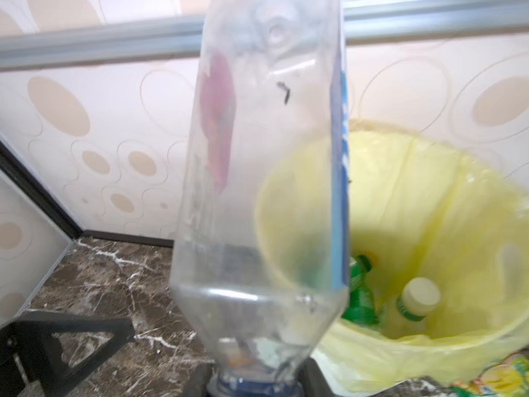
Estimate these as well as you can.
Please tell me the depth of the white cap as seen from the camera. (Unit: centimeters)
33.8
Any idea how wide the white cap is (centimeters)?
4.6
